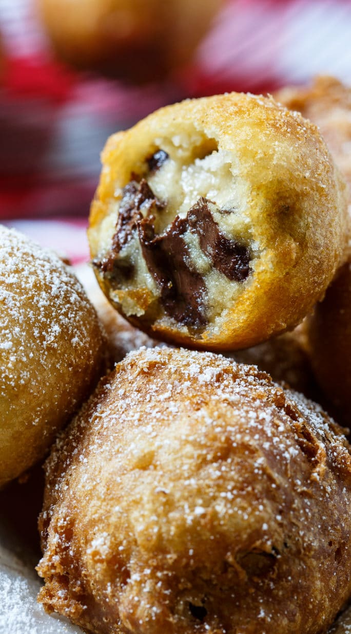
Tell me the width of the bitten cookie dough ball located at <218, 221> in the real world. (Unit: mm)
43
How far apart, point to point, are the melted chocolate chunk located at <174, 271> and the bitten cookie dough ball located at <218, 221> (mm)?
13
